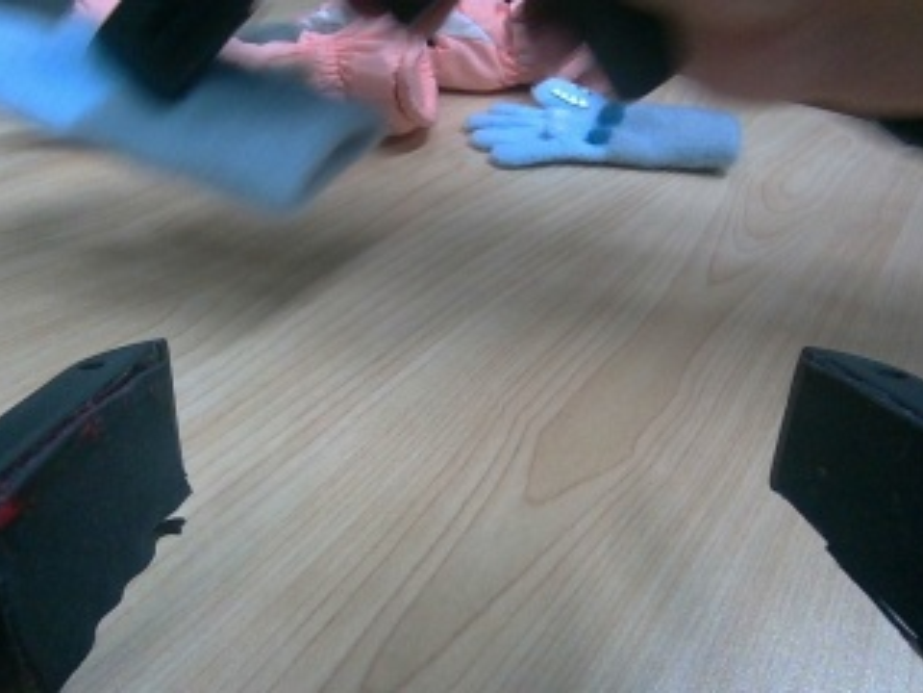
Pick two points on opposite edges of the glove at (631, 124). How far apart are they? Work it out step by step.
Real size ≈ 13.2 cm
Endpoints: (468, 121), (736, 126)
Apparent size = √((736 - 468)² + (126 - 121)²) = 268 px
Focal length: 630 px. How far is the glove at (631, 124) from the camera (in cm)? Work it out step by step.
Depth = focal length · real size / apparent size = 630 · 13.2 / 268 = 31.0 cm
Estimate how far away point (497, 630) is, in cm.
12.8
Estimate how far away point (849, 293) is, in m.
0.230
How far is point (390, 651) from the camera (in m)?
0.124
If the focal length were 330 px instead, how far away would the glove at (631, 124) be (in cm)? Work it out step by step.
Depth = focal length · real size / apparent size = 330 · 13.2 / 268 = 16.3 cm
